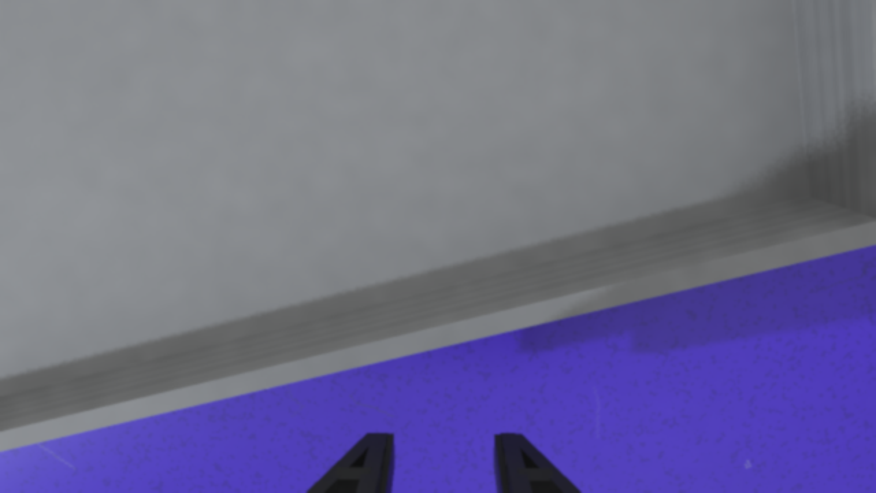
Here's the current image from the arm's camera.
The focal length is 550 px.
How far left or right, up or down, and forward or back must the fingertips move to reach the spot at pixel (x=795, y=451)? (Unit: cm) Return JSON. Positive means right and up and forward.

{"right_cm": 8.8, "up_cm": -1.8, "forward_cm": 2.3}

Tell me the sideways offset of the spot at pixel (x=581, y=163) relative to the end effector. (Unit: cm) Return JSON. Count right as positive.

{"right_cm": 2.8}

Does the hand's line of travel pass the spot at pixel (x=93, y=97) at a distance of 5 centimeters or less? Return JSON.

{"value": false}

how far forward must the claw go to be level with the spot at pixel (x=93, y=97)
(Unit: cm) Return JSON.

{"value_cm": 2.2}

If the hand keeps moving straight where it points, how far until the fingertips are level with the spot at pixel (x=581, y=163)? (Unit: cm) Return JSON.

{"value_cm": 2.1}

